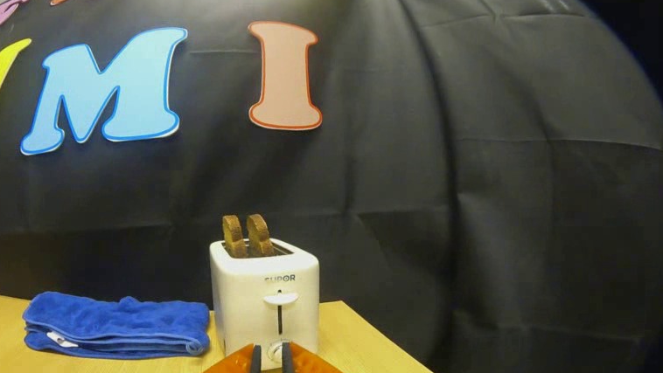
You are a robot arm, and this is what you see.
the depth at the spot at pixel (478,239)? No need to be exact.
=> About 46 cm.
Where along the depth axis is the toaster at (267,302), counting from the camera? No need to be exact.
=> It's about 27 cm away.
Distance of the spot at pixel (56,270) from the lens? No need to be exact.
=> 31 cm, roughly.
